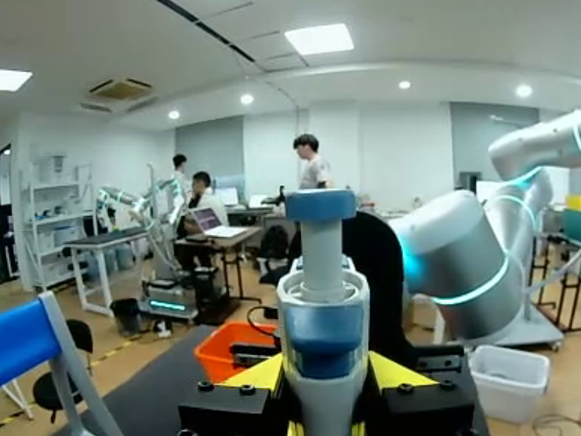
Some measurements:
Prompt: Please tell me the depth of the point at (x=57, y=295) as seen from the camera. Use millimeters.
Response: 3271 millimeters

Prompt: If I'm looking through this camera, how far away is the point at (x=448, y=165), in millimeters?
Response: 4777 millimeters

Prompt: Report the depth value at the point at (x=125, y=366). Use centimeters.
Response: 185.4 centimeters

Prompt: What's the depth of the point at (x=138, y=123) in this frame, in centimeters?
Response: 530.1 centimeters

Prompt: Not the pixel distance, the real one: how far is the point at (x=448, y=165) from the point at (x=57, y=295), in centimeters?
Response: 617.7 centimeters

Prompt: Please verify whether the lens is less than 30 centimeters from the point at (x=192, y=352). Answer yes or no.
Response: No

